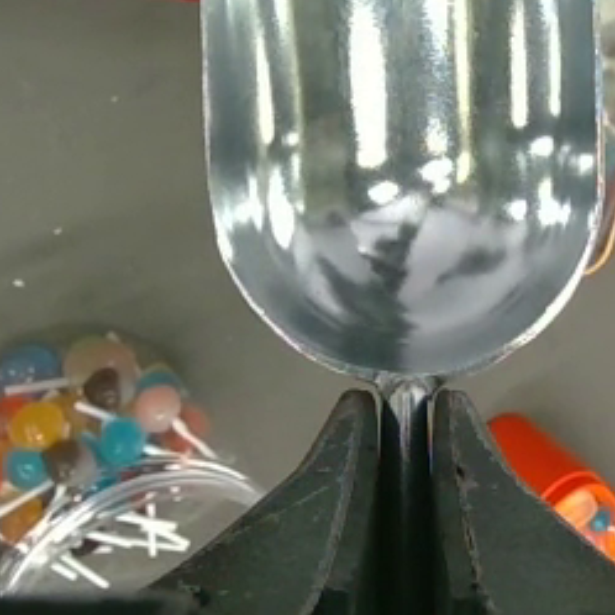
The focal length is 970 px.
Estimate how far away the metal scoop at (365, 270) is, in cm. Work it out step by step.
Physical span: about 4.8 cm
Edges: (233, 274), (584, 266)
Span in the image = sqrt((584 - 233)^2 + (274 - 266)^2) = 351 px
Depth = focal length * physical span / span in the image = 970 * 4.8 / 351 = 13.3 cm
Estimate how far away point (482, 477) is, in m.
0.10
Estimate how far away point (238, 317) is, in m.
0.36
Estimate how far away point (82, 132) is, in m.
0.30
